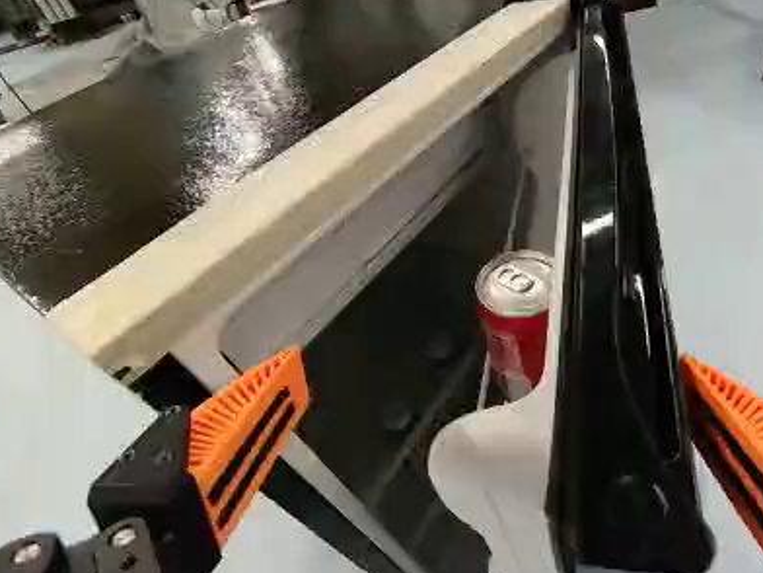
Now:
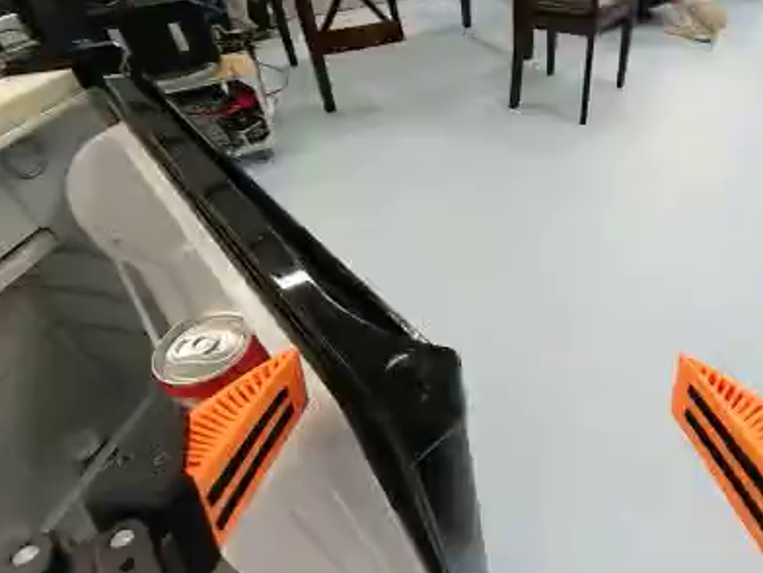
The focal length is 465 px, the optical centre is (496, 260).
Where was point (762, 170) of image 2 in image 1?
out of view
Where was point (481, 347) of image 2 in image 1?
[747, 335]
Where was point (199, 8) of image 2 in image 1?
out of view
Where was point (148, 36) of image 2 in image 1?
hidden
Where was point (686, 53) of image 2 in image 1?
out of view
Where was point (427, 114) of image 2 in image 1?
[667, 85]
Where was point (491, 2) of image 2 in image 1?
out of view
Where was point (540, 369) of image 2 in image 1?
out of view
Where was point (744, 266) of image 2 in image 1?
out of view
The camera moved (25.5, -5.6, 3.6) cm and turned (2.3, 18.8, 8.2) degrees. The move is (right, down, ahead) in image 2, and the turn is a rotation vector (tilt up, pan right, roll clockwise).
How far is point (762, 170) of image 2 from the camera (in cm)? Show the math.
Match in image 1: out of view, so can't triangulate
Depth by eye ~ 168.1 cm
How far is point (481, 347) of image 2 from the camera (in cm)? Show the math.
Match in image 1: (747, 335)
Lens distortion: small
Corrected for the turn = (747, 335) rotated by (-2.3, -18.8, -8.2) degrees = (584, 322)
Parallax in x = 584 - 481 = 103 px
Pixels from centre = 584 - 496 = 88 px
Depth = (focal length * move right - pixels from centre * move ahead) / parallax = (465 * 25.5 - 88 * 3.6) / 103 = (11857.5 - 316.8) / 103 = 11540.7 / 103 = 112.0 cm
